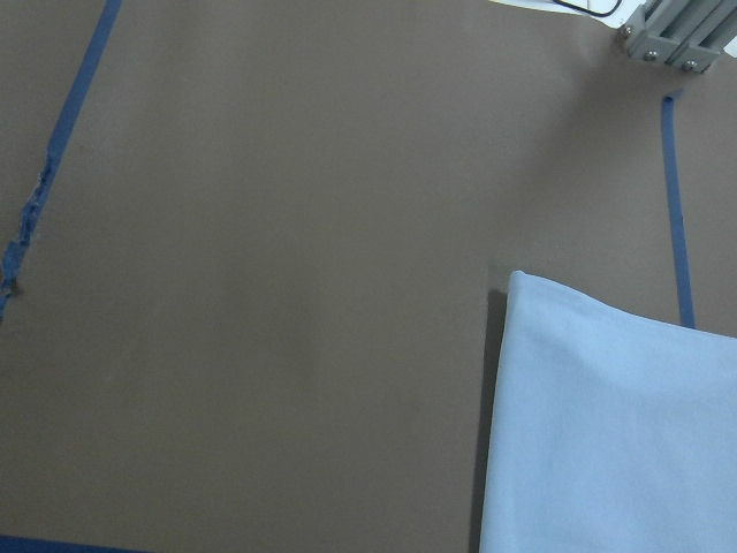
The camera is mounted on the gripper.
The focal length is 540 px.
**Question:** Report the depth value at the point at <438, 45>.
**Answer:** approx. 38.7 cm

**Question:** Report the depth value at the point at <417, 442>.
**Answer:** approx. 28.7 cm

**Question:** Report the depth value at the point at <253, 446>.
**Answer:** approx. 27.2 cm

**Question:** Report the depth value at the point at <298, 315>.
**Answer:** approx. 30.0 cm

**Question:** Report the depth value at the point at <194, 121>.
**Answer:** approx. 33.2 cm

**Question:** Report the depth value at the point at <249, 269>.
**Answer:** approx. 30.5 cm

**Question:** What is the distance between the camera and the point at <477, 187>?
**Answer:** approx. 35.1 cm

